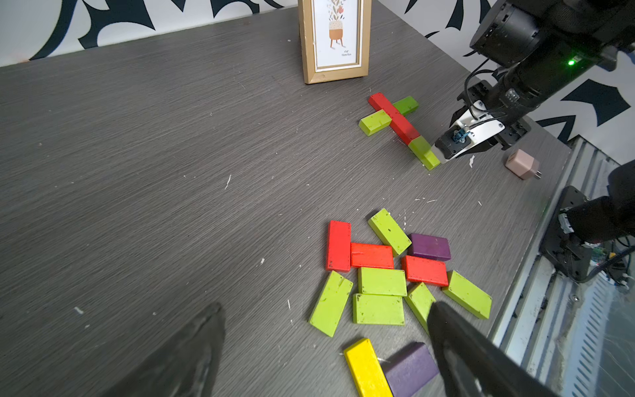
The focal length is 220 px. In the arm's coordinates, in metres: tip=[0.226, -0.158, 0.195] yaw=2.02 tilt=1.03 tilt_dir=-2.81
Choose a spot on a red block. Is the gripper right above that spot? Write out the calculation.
Red block: pixel (424, 270)
Spot straight below the gripper: (293, 328)
Offset right in the image ≈ 0.166 m
Offset up in the image ≈ 0.061 m
Image right, in the arm's axes = (cos(yaw), sin(yaw)) = (cos(2.02), sin(2.02)) = (-0.434, 0.901)
Image up, in the arm's axes = (-sin(yaw), cos(yaw)) = (-0.901, -0.434)
Move = offset right × image right + offset up × image up = 0.166 × (-0.434, 0.901) + 0.061 × (-0.901, -0.434) = (-0.127, 0.123) m
Target = tip + move = (0.226, -0.158) + (-0.127, 0.123) = (0.099, -0.035) m
Length of the move = √((-0.127)² + 0.123²) = 0.177 m
Lined up (within 0.02 m)? 0.177 ≥ 0.02, so no
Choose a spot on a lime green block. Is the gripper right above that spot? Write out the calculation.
Lime green block: pixel (468, 295)
Spot straight below the gripper: (293, 328)
Offset right in the image ≈ 0.224 m
Offset up in the image ≈ 0.034 m
Image right, in the arm's axes = (cos(yaw), sin(yaw)) = (cos(2.02), sin(2.02)) = (-0.434, 0.901)
Image up, in the arm's axes = (-sin(yaw), cos(yaw)) = (-0.901, -0.434)
Move = offset right × image right + offset up × image up = 0.224 × (-0.434, 0.901) + 0.034 × (-0.901, -0.434) = (-0.128, 0.187) m
Target = tip + move = (0.226, -0.158) + (-0.128, 0.187) = (0.098, 0.029) m
Length of the move = √((-0.128)² + 0.187²) = 0.227 m
Lined up (within 0.02 m)? 0.227 ≥ 0.02, so no
